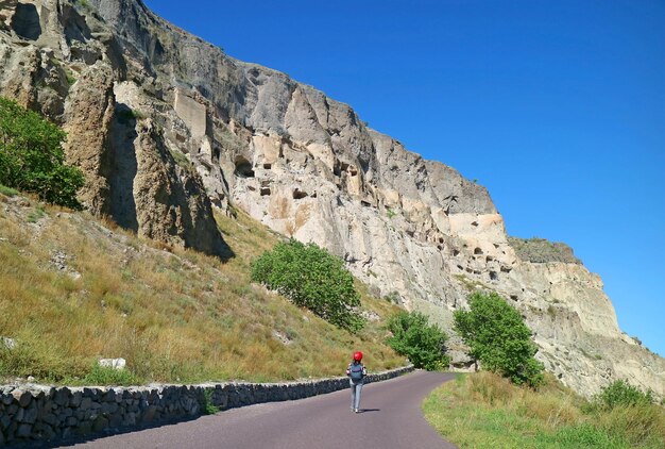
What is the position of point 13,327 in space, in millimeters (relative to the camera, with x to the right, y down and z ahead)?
(-5758, 1849, 8766)

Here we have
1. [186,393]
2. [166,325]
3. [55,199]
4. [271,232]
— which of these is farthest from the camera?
[271,232]

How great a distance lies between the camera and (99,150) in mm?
26984

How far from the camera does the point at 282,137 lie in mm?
79688

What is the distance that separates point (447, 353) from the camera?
53000mm

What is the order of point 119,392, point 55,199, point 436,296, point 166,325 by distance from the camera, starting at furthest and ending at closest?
point 436,296 → point 55,199 → point 166,325 → point 119,392

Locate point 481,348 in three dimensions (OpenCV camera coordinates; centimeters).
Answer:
(1418, 1175, 4616)

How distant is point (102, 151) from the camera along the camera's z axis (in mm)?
27172

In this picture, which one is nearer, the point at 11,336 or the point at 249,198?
the point at 11,336

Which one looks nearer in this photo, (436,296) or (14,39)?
(14,39)

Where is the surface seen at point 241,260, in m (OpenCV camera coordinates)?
(-7.72, 3.03, 41.31)

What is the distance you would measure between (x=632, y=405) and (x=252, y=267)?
28.3 meters

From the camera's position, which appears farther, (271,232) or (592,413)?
(271,232)

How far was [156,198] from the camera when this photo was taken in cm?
3025

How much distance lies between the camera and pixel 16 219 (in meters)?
16.7

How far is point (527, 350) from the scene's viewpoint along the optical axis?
4494 centimetres

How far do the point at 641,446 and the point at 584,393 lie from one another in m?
63.5

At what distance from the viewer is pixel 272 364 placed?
53.5 ft

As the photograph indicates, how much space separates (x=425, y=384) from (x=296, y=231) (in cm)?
4060

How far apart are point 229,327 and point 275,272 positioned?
52.8 feet

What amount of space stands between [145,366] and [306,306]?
2363 cm

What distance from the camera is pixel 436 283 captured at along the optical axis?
3130 inches

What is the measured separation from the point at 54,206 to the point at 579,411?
841 inches
